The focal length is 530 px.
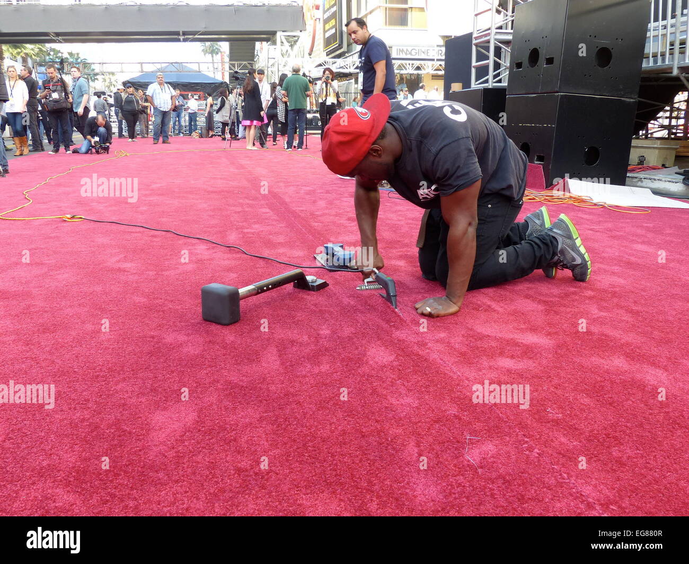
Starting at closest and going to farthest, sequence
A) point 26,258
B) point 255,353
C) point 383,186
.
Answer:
point 255,353 < point 26,258 < point 383,186

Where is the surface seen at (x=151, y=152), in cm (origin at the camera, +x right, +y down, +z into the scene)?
(-420, -282, 1160)

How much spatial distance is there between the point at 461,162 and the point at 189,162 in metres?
7.98

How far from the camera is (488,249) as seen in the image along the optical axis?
104 inches

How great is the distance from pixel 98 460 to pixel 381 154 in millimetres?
1484

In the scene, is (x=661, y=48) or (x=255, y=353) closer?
(x=255, y=353)

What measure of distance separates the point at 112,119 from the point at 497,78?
20.0 meters

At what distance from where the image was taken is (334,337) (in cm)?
218

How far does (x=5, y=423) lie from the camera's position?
1570 mm

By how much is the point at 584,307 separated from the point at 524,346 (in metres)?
0.61

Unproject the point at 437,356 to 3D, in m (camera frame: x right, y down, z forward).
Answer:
(0.35, 0.28, 2.01)

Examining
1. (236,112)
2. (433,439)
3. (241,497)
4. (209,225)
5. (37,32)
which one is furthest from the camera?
(37,32)

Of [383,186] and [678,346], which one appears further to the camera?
[383,186]

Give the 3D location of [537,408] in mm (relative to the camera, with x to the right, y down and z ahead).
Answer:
(604, 396, 1674)

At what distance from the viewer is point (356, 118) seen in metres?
2.11

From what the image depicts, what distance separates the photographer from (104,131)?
1107 cm

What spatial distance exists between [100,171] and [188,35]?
56.3ft

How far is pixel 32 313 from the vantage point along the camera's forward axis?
240 centimetres

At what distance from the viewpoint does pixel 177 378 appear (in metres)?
1.83

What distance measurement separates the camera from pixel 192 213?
4.66 metres

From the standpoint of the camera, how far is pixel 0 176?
7129mm

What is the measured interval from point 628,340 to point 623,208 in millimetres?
3387

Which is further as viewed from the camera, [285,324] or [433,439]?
[285,324]
